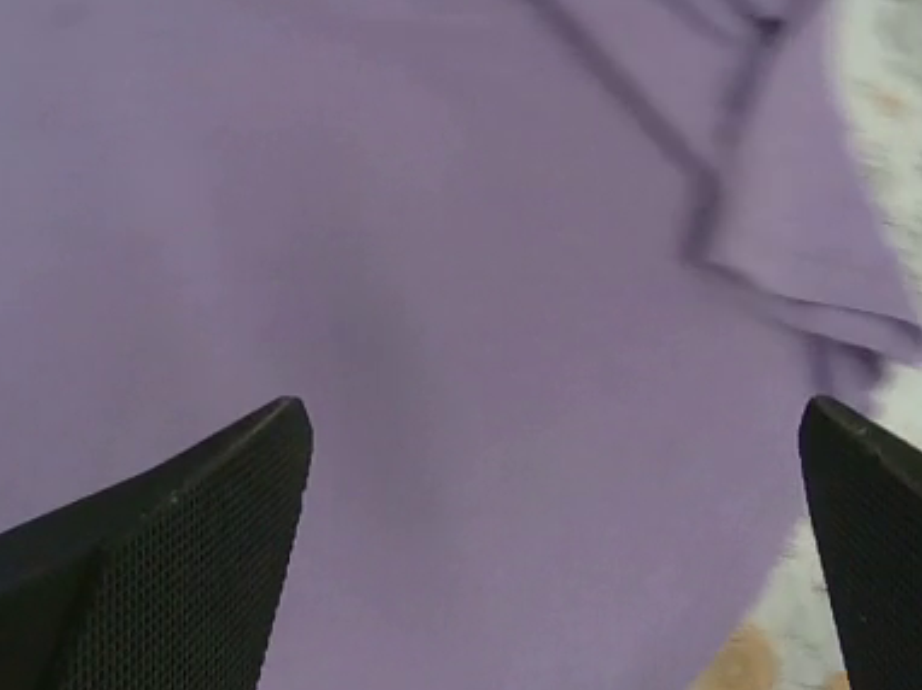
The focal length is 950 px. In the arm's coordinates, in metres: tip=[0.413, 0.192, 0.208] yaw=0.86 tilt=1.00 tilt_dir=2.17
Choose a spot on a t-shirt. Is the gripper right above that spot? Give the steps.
T-shirt: pixel (252, 54)
Where the gripper would land: (353, 389)
Offset right in the image ≈ -0.036 m
Offset up in the image ≈ 0.114 m
Image right, in the arm's axes = (cos(yaw), sin(yaw)) = (cos(0.86), sin(0.86)) = (0.652, 0.758)
Image up, in the arm's axes = (-sin(yaw), cos(yaw)) = (-0.758, 0.652)
Move = offset right · image right + offset up · image up = -0.036 · (0.652, 0.758) + 0.114 · (-0.758, 0.652) = (-0.110, 0.047) m
Target = tip + move = (0.413, 0.192) + (-0.110, 0.047) = (0.303, 0.239) m
Distance to move = √((-0.110)² + 0.047²) = 0.120 m
Lined up (within 0.02 m)? 0.120 ≥ 0.02, so no
